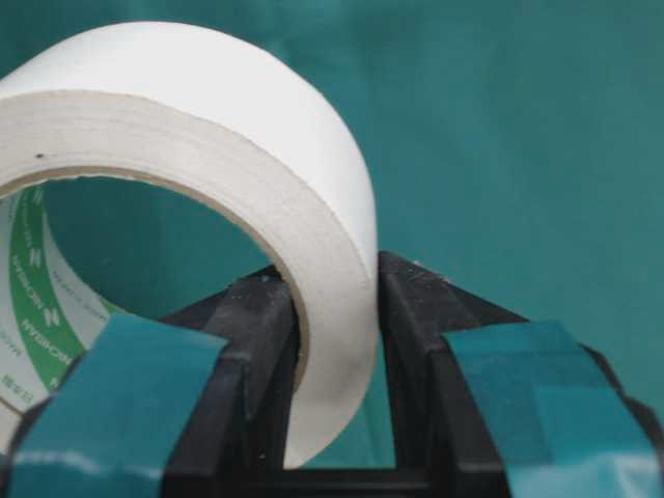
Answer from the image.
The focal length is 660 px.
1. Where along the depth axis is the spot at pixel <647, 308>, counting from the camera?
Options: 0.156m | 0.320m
0.320m
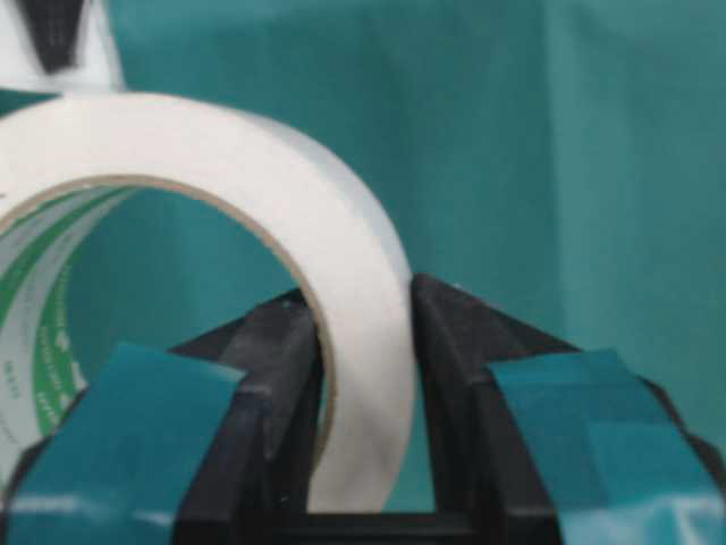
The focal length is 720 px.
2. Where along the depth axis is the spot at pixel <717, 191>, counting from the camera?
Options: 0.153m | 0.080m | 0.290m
0.290m
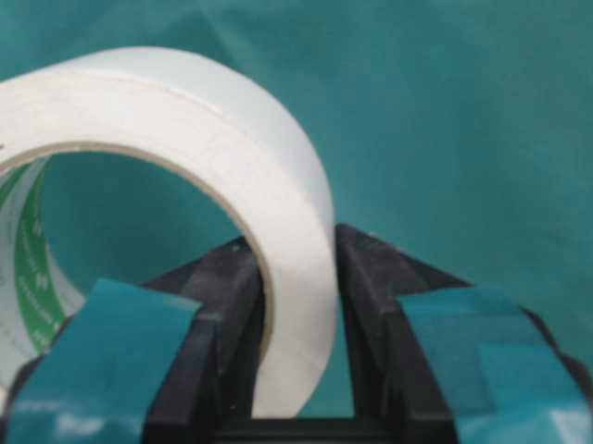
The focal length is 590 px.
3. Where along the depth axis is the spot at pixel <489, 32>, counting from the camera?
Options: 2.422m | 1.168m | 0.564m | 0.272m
0.272m
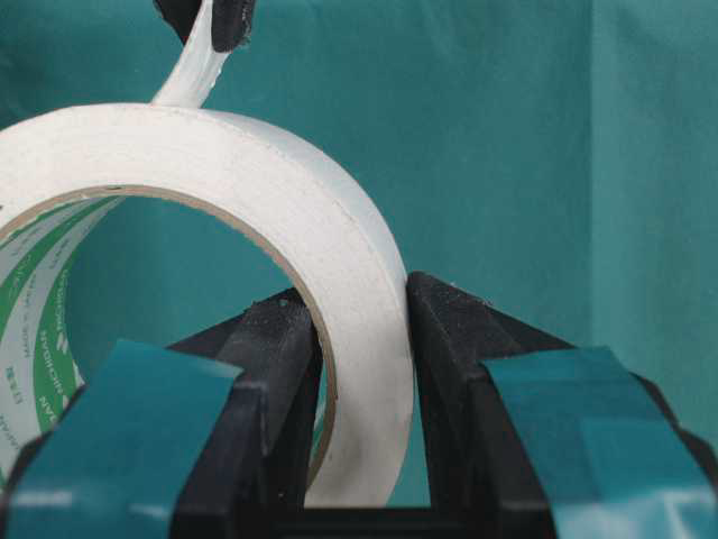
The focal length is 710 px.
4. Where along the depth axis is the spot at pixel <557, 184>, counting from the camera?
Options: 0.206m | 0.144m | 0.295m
0.295m
